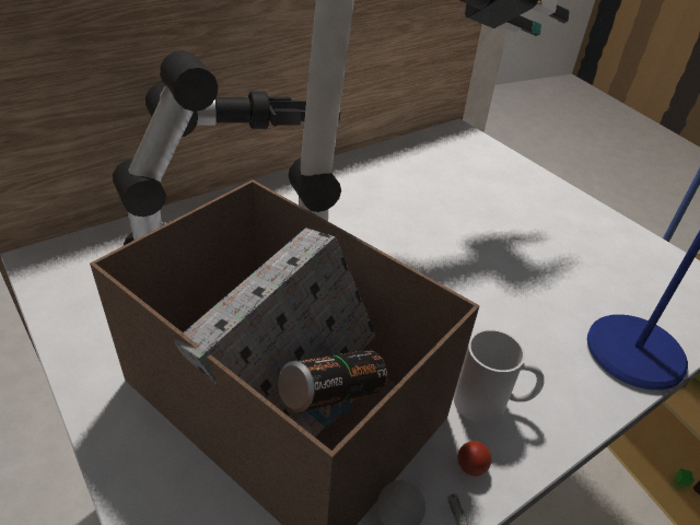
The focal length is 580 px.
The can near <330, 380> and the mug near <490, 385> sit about 25 cm from each other.
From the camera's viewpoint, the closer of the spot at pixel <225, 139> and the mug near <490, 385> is the mug near <490, 385>.
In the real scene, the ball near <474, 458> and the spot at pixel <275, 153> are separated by 77 cm, point to point.
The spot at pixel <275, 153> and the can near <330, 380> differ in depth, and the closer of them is the can near <330, 380>.
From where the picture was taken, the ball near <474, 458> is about 72 cm away.
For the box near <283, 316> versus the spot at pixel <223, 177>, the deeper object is the spot at pixel <223, 177>.
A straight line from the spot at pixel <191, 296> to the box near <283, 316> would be 26 cm long.
